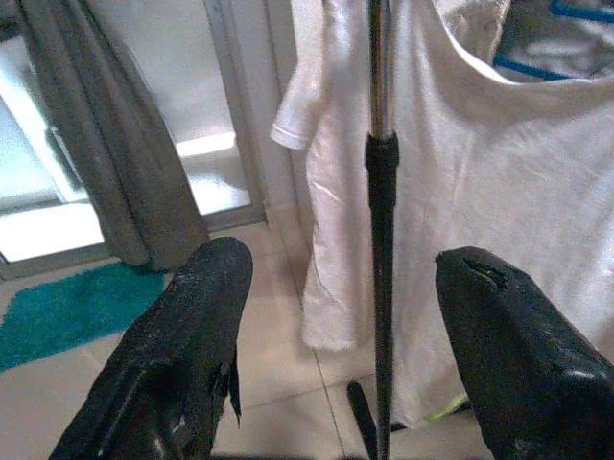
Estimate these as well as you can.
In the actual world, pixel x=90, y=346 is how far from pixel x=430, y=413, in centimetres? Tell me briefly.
~94.6 centimeters
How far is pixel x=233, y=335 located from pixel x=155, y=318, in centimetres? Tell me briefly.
2.2 centimeters
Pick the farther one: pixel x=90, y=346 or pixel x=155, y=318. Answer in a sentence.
That would be pixel x=90, y=346.
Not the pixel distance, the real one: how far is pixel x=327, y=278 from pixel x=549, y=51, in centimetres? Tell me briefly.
Roughly 36.4 centimeters in a straight line.
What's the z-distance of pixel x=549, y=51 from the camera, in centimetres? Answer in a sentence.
That's 36.4 centimeters.
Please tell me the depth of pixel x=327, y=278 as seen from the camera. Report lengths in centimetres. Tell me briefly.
Looks like 55.8 centimeters.
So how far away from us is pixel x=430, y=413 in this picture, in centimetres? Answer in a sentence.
Its depth is about 62.1 centimeters.
